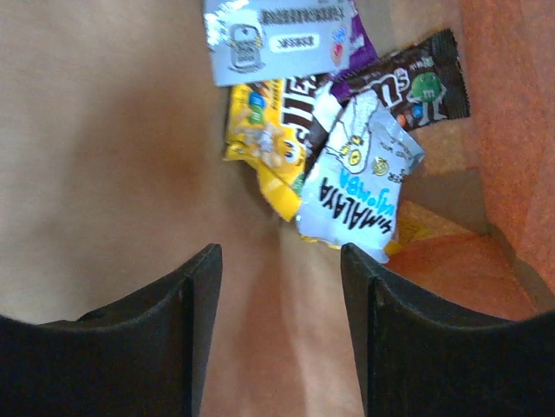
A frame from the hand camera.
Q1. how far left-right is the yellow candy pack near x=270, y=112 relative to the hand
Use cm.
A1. 0.5cm left.

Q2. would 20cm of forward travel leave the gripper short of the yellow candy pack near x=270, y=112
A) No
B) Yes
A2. A)

